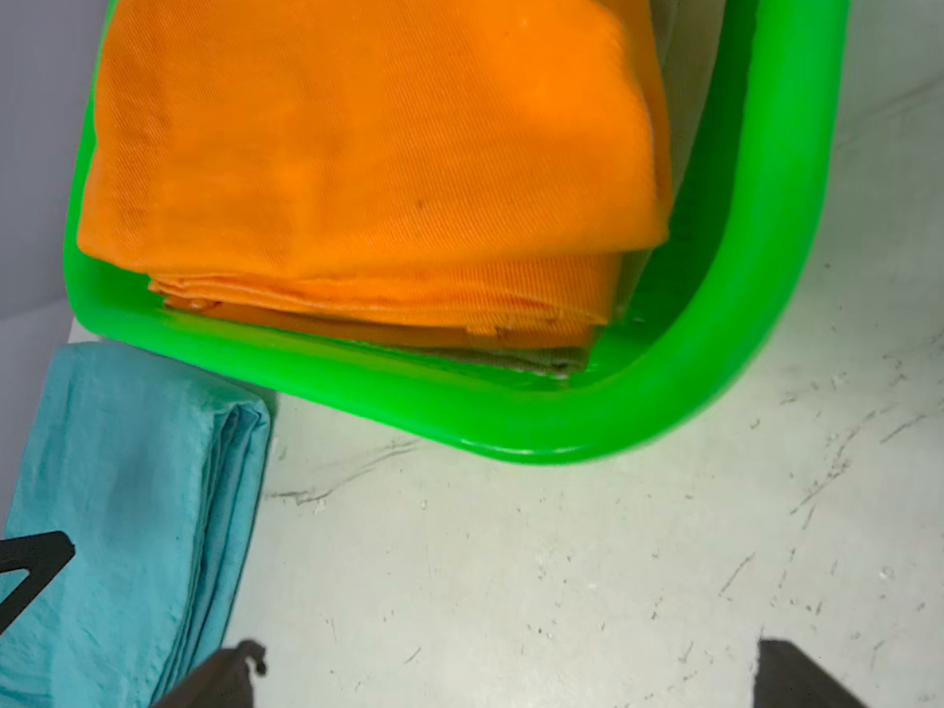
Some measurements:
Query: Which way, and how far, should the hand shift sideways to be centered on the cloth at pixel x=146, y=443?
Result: 24.4 cm to the left.
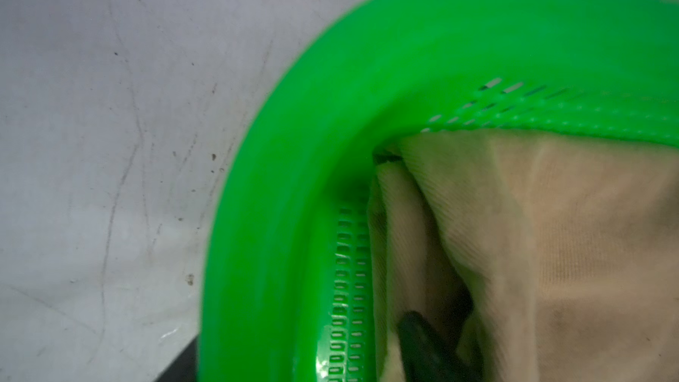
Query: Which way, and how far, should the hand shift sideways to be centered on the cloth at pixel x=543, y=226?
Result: 9.2 cm to the right.
